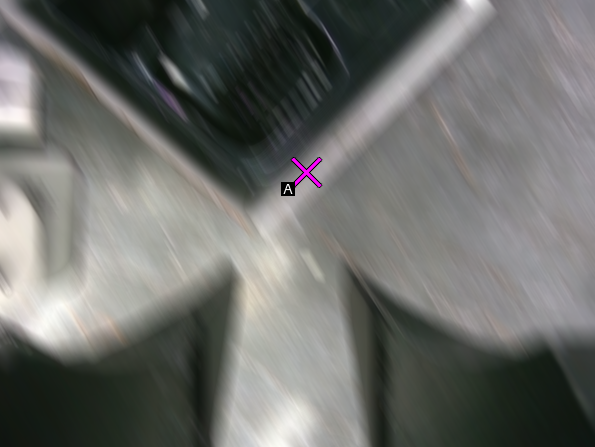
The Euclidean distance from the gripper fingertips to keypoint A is 43 mm.
